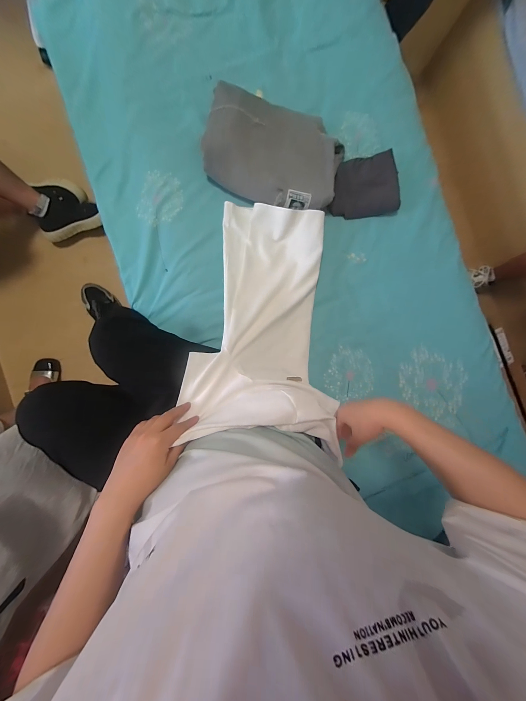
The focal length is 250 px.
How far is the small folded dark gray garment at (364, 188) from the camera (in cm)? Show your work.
Edges: (329, 205), (400, 204)
True size ≈ 20.4 cm
Size in the image = sqrt((400 - 329)^2 + (205 - 204)^2) = 71 px
Distance from the camera = focal length * true size / size in the image = 250 * 20.4 / 71 = 71.8 cm
